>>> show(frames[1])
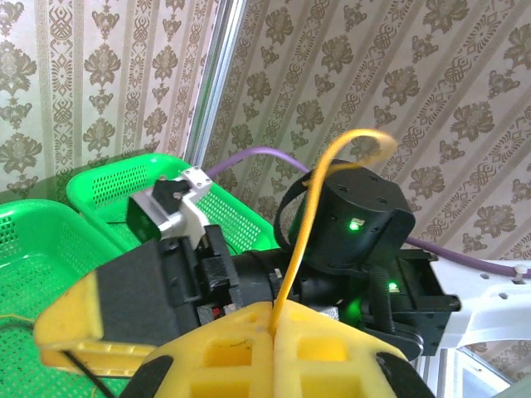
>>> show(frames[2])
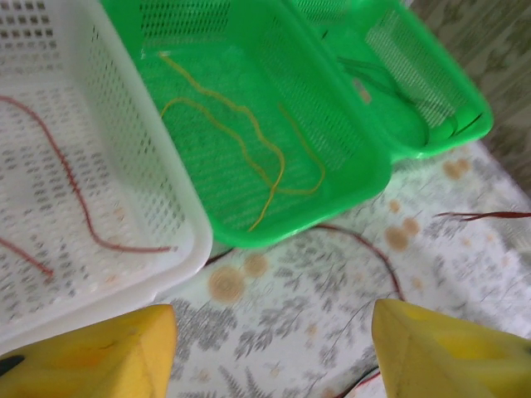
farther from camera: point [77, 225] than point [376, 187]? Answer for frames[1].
yes
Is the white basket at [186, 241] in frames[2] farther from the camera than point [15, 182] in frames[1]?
no
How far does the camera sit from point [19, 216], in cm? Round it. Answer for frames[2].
32
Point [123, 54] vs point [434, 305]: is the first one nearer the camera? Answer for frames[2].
yes
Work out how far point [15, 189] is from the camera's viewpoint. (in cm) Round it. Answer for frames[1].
53
